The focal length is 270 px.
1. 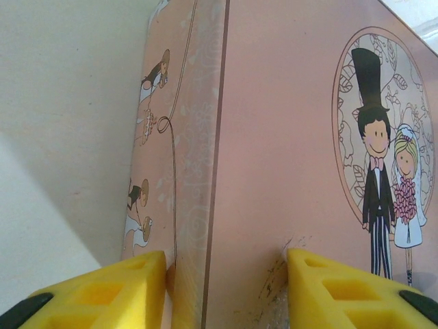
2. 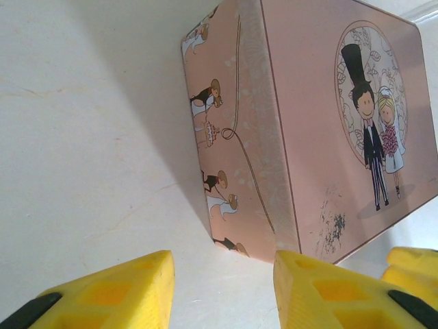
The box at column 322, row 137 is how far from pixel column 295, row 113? 0.027 m
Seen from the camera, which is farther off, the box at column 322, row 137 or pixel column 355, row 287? the box at column 322, row 137
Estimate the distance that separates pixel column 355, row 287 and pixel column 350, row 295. 0.003 m
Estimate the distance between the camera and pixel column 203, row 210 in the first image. 0.082 m
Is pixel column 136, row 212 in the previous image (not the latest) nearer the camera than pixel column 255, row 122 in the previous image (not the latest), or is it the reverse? pixel column 255, row 122 in the previous image (not the latest)
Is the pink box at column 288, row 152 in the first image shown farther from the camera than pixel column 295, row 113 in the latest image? no
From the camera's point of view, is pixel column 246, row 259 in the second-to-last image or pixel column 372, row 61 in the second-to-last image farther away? pixel column 372, row 61 in the second-to-last image
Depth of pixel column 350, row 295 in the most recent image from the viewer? 0.069 m
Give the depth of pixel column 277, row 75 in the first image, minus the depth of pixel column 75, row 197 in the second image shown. -0.055 m
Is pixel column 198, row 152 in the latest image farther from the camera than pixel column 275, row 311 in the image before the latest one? yes
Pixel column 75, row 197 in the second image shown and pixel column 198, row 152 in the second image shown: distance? 0.089 m
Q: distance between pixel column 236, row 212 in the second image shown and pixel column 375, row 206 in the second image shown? 0.104 m
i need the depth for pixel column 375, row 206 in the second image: 0.195 m
